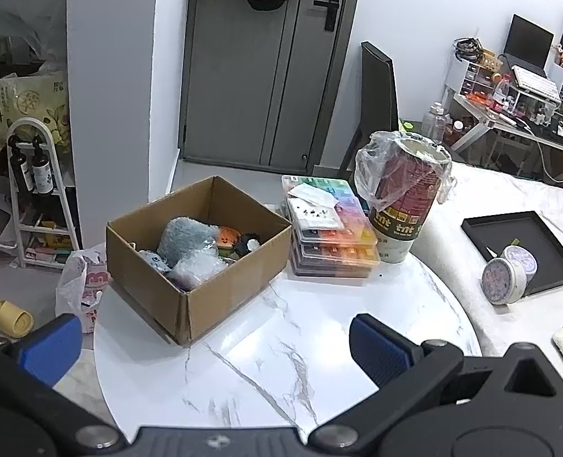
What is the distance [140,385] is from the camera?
1.368 feet

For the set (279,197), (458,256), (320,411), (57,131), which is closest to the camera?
(320,411)

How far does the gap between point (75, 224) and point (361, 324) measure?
4.506 feet

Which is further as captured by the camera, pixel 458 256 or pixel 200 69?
pixel 200 69

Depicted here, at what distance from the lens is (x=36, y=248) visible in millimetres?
1334

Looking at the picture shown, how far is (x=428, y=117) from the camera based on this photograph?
181.3cm

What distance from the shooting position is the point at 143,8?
0.882 metres

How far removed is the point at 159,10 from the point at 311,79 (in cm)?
113.9

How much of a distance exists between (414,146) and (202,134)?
1682mm

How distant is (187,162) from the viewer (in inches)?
85.43

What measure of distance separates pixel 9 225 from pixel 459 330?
55.66 inches

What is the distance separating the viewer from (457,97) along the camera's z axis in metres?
1.916

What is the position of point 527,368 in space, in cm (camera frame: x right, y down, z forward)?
(6.2, 3.4, 8.4)

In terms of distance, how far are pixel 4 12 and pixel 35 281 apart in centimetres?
96.4

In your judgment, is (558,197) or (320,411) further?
(558,197)

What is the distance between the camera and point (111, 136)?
3.582ft

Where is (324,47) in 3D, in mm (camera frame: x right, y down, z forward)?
(237, -886, 1873)

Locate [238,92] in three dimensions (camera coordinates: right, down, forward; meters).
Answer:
(-0.209, -0.690, 1.993)

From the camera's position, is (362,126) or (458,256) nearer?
(458,256)

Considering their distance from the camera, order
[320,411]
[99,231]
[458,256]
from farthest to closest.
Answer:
[99,231] → [458,256] → [320,411]

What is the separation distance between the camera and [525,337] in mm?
962

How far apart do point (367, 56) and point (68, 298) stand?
1607 mm

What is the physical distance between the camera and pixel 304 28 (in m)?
1.805
